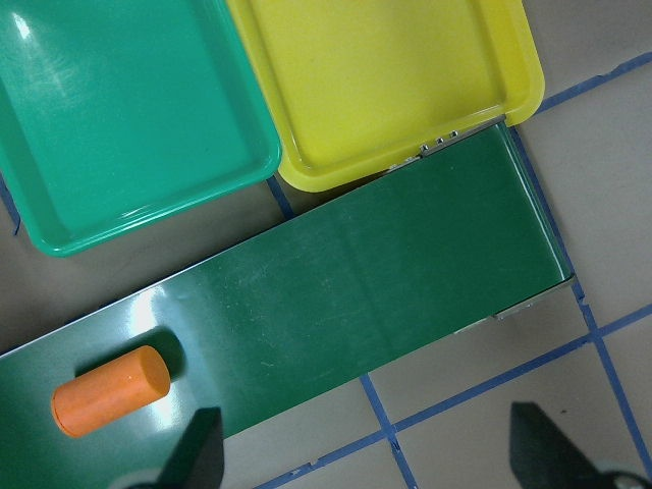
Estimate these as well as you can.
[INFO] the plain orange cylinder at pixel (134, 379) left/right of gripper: left
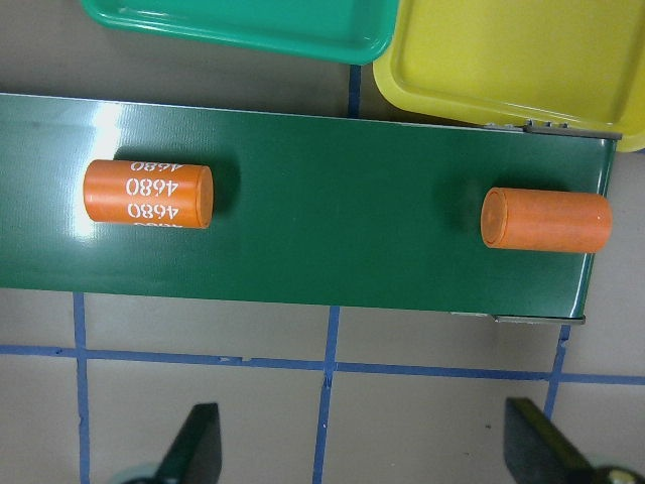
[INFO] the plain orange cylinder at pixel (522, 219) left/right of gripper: right
